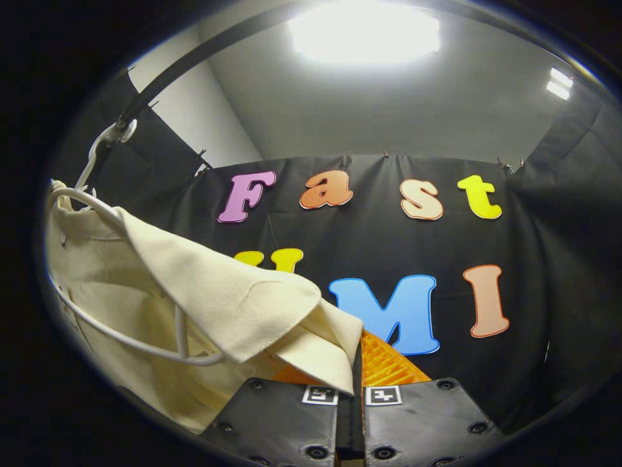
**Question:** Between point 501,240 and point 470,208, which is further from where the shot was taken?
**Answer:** Point 470,208

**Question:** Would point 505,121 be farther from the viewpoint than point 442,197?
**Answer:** Yes

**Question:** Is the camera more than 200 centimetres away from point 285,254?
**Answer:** No

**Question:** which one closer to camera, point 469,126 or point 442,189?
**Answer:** Point 442,189

